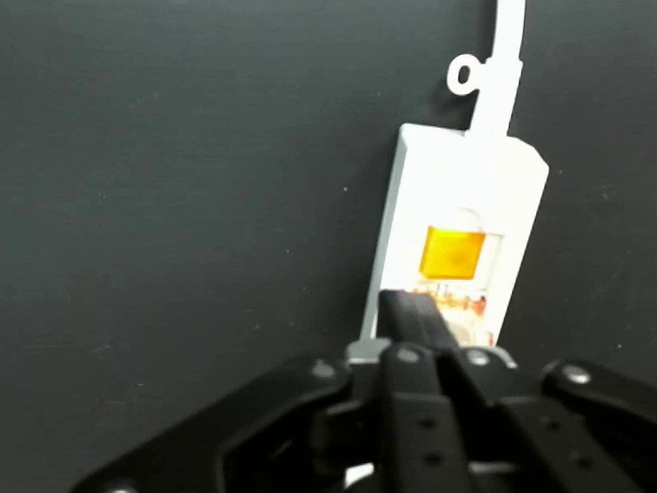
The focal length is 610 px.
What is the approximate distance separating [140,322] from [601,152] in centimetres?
21.6

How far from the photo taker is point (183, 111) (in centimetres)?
24.9

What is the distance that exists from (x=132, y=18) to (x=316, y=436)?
187mm

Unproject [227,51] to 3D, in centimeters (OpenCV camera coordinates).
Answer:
(-4.0, -7.6, 23.9)

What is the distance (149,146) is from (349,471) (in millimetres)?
176

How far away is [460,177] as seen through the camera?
0.22 meters

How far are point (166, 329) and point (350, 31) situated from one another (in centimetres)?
15.9

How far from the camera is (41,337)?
0.29 m

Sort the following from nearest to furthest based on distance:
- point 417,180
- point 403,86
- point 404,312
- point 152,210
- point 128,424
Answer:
point 404,312, point 417,180, point 403,86, point 152,210, point 128,424

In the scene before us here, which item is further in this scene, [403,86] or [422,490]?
[403,86]

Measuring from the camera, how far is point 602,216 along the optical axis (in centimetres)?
25.8

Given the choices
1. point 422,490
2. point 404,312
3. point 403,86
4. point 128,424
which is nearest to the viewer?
point 422,490

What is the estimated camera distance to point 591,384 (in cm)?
11.9

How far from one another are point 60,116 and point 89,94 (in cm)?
1.6

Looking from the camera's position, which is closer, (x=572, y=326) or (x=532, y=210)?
(x=532, y=210)

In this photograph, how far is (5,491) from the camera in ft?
1.10

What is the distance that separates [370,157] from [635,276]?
125 millimetres

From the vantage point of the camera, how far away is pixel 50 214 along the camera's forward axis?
0.882ft

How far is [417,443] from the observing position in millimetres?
92

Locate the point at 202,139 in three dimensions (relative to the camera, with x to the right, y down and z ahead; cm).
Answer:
(-5.3, -4.5, 25.3)

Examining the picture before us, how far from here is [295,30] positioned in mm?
235

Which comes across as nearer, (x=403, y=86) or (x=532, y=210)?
(x=532, y=210)

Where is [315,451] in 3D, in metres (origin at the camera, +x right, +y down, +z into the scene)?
(-0.003, 0.042, 0.122)
